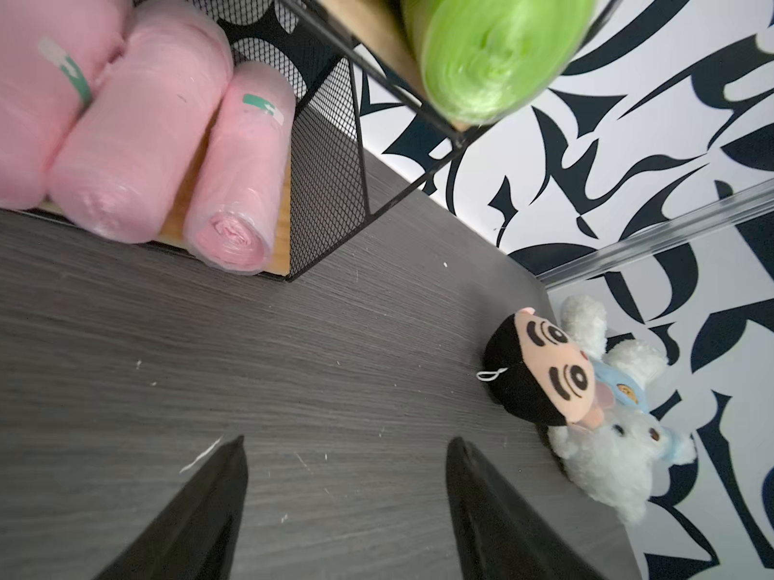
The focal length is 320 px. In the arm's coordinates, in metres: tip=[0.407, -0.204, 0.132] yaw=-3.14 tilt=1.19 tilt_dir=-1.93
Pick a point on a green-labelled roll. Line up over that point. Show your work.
Green-labelled roll: pixel (491, 49)
Where the gripper would land: (197, 482)
Error right in the picture ≈ -0.015 m (as if seen from straight overhead; perspective puts the point's pixel right of the landing spot)
Error up in the picture ≈ 0.083 m
Picture right, in the arm's axes = (cos(yaw), sin(yaw)) = (cos(-3.14), sin(-3.14)) = (-1.000, -0.002)
Picture up, in the arm's axes = (-sin(yaw), cos(yaw)) = (0.002, -1.000)
Move = error right × picture right + error up × picture up = -0.015 × (-1.000, -0.002) + 0.083 × (0.002, -1.000) = (0.015, -0.083) m
Goal = tip + move = (0.407, -0.204) + (0.015, -0.083) = (0.422, -0.287) m
Distance to move = √(0.015² + (-0.083)²) = 0.084 m
Lined up before moving (within 0.02 m)? 0.084 ≥ 0.02, so no
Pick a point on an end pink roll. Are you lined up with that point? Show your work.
End pink roll: pixel (230, 224)
Where the gripper would land: (197, 482)
Error right in the picture ≈ -0.031 m (as if seen from straight overhead; perspective puts the point's pixel right of the landing spot)
Error up in the picture ≈ 0.106 m
Picture right, in the arm's axes = (cos(yaw), sin(yaw)) = (cos(-3.14), sin(-3.14)) = (-1.000, -0.002)
Picture up, in the arm's axes = (-sin(yaw), cos(yaw)) = (0.002, -1.000)
Move = error right × picture right + error up × picture up = -0.031 × (-1.000, -0.002) + 0.106 × (0.002, -1.000) = (0.031, -0.106) m
Goal = tip + move = (0.407, -0.204) + (0.031, -0.106) = (0.438, -0.310) m
Distance to move = √(0.031² + (-0.106)²) = 0.110 m
Lined up (within 0.02 m)? 0.110 ≥ 0.02, so no
